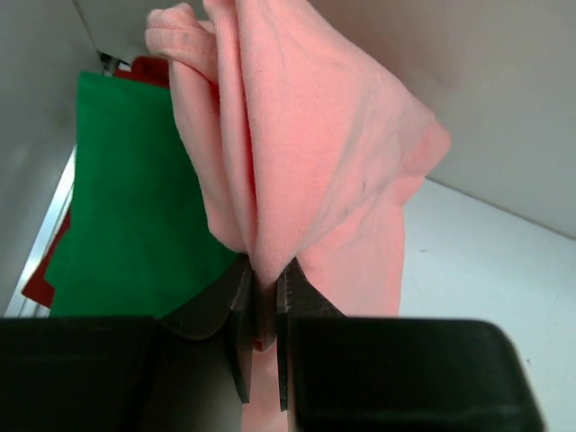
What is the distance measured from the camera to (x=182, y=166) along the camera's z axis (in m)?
0.269

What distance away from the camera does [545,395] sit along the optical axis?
0.412 metres

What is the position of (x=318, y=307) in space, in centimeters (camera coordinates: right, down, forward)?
(0.9, 2.2, 8.7)

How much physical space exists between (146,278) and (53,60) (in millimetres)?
189

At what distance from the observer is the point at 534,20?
20.1 cm

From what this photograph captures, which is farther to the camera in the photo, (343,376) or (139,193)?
(139,193)

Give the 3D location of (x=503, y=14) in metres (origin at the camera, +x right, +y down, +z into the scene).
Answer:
(0.128, -0.118, 0.202)

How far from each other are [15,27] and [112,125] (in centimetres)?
8.6

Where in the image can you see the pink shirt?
(298, 135)

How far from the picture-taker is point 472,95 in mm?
266

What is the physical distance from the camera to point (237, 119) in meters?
0.123

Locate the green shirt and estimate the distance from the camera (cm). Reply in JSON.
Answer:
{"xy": [126, 198], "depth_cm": 25.7}

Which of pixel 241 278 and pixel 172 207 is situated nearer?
pixel 241 278

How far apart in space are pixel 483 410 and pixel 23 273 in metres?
0.366

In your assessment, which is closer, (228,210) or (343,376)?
(343,376)

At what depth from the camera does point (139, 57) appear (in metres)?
0.304

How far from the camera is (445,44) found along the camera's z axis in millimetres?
230

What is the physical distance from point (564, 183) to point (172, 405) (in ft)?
1.380

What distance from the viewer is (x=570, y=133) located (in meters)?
0.277
